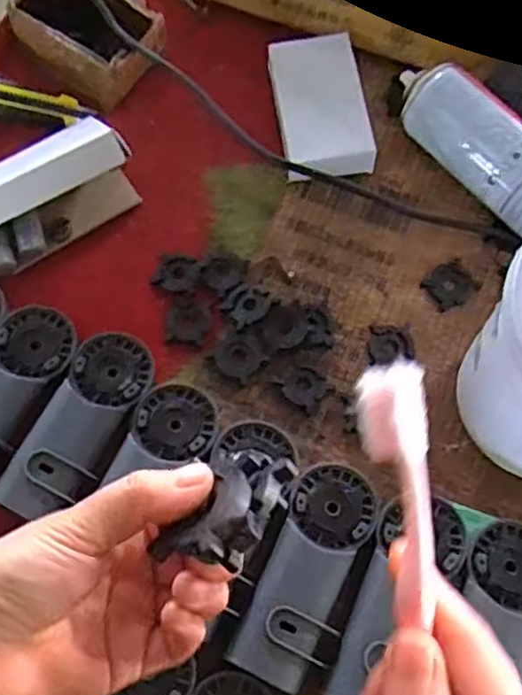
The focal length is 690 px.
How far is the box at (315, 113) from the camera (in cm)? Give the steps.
Edge pixels: (309, 37), (337, 176)
True size: about 12.9 cm
Size in the image = sqrt((337 - 309)^2 + (176 - 37)^2) = 142 px
Depth = focal length * true size / size in the image = 690 * 12.9 / 142 = 62.7 cm
